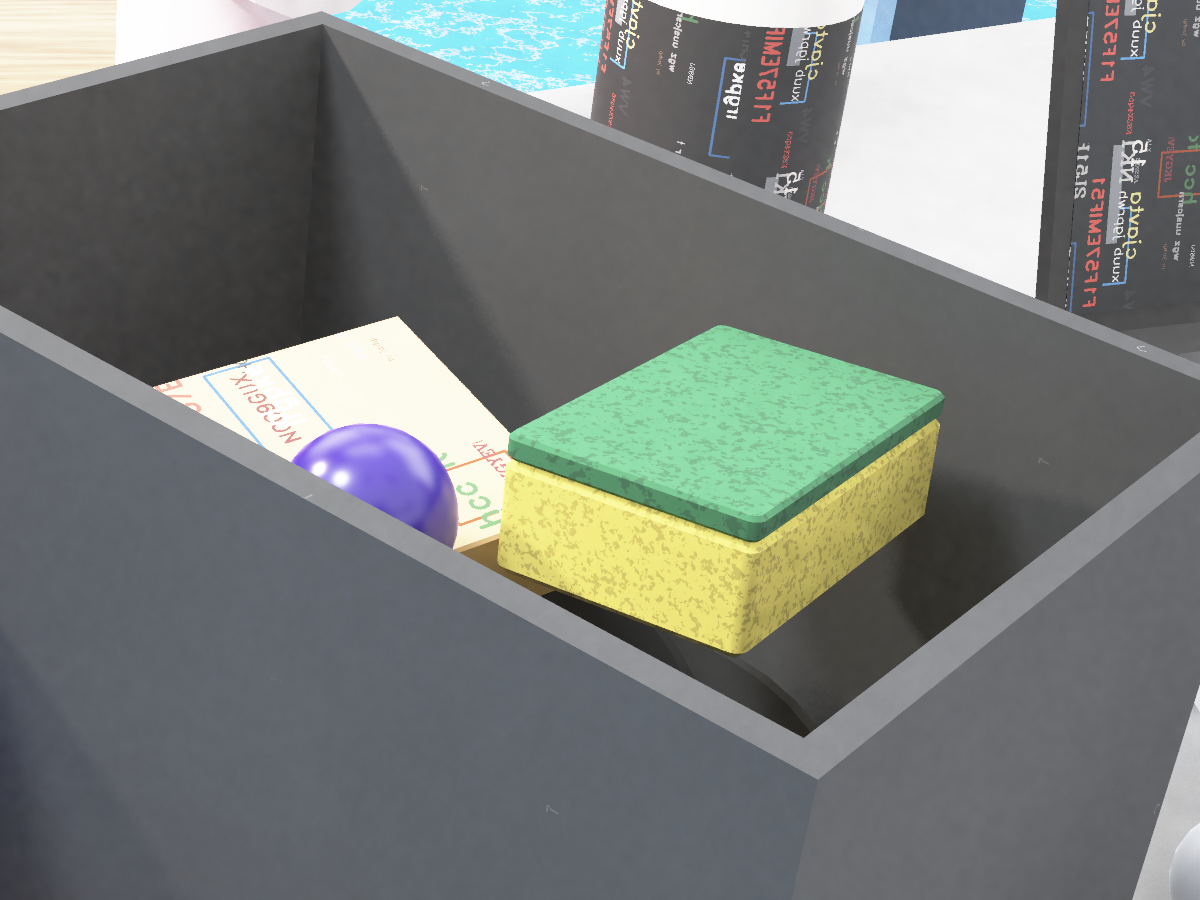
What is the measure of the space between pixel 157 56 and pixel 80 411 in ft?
0.599

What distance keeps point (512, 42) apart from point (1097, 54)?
2.365 metres

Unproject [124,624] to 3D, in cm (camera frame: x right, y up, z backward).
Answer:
(-9.8, -3.6, -46.9)

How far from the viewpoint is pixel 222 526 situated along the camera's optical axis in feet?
1.438

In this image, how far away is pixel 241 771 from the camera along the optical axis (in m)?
0.460

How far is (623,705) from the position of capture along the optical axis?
0.387m

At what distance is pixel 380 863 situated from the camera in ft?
1.451

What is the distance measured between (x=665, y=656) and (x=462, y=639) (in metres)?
0.178

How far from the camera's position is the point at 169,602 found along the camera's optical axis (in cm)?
45.7

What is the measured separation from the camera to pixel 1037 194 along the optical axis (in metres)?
1.069

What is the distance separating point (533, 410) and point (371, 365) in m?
0.093

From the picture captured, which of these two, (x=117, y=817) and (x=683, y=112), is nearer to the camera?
(x=117, y=817)

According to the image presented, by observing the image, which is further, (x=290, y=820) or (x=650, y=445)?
(x=650, y=445)

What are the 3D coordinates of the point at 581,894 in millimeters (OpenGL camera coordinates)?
(-3, -80, -410)

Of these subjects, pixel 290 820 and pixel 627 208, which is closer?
pixel 290 820

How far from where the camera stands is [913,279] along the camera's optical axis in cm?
55.3

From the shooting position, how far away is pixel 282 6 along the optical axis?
818 millimetres
